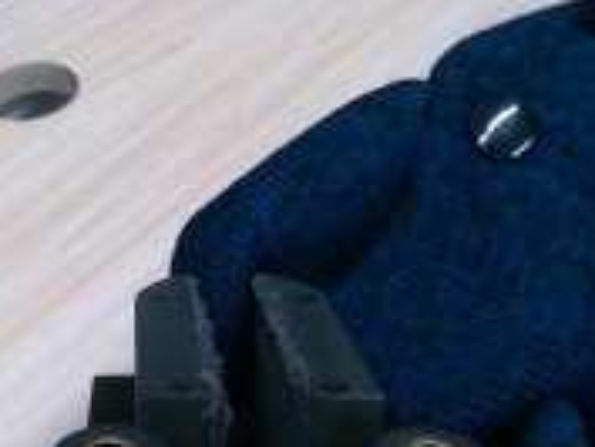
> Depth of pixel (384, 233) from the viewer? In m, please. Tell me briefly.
The distance between the lens and pixel (384, 233) is 0.109 meters.
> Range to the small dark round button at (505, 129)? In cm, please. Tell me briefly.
The camera sees the small dark round button at (505, 129) at a depth of 12.2 centimeters.
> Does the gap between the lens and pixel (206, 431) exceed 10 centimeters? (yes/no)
No.
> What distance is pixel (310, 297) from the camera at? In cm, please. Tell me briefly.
The z-distance from the camera to pixel (310, 297) is 9.6 centimeters.
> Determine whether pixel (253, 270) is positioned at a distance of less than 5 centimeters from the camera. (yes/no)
No.
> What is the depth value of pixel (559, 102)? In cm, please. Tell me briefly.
The range from the camera to pixel (559, 102) is 13.7 centimeters.
